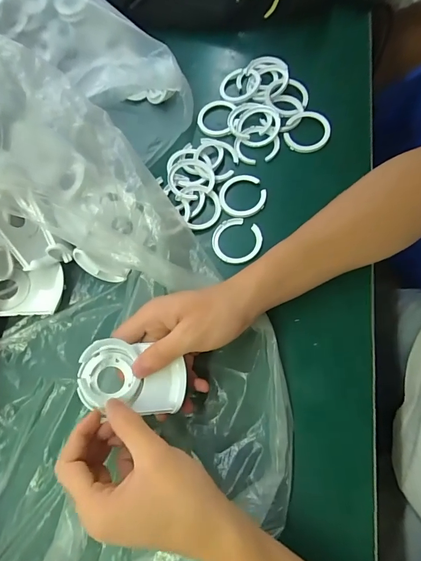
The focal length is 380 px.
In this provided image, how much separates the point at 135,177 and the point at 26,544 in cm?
34.4

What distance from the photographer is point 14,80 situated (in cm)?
35.7

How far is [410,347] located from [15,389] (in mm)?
471

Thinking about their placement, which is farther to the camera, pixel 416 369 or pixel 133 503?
pixel 416 369

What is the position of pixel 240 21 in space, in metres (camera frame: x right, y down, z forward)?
(0.039, -0.344, 0.499)

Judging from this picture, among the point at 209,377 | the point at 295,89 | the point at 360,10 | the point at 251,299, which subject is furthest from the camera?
the point at 360,10

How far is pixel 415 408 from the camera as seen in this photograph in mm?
453

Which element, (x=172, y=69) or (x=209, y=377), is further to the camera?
(x=172, y=69)

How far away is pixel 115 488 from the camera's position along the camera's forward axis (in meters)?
0.247

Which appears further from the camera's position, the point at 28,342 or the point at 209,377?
the point at 28,342

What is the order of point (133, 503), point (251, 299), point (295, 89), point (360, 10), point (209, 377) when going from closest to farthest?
point (133, 503), point (251, 299), point (209, 377), point (295, 89), point (360, 10)

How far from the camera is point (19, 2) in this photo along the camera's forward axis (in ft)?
1.536

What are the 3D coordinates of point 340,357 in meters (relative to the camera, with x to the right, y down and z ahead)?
(0.119, 0.071, 0.343)

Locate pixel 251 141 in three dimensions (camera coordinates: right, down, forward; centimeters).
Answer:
(4.8, -16.3, 43.9)

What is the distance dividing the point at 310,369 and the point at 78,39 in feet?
1.648

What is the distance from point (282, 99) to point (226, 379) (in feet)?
1.088

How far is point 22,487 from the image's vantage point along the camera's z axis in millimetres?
343

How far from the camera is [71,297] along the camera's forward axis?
404 mm

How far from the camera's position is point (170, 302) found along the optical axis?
0.309 meters

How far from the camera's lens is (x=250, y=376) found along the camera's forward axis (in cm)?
33.7

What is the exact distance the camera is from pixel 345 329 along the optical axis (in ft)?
1.139

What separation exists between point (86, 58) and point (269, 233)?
360 mm

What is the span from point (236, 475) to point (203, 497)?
2.93 inches
